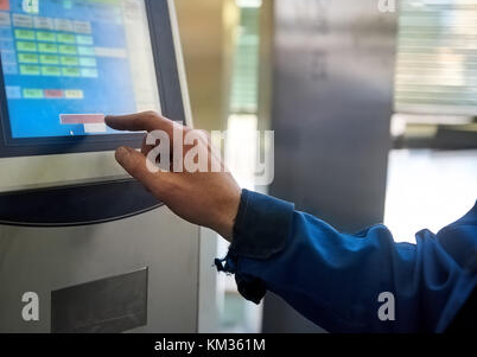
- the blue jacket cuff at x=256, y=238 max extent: 13.0 centimetres
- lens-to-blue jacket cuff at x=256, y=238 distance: 106.6 centimetres
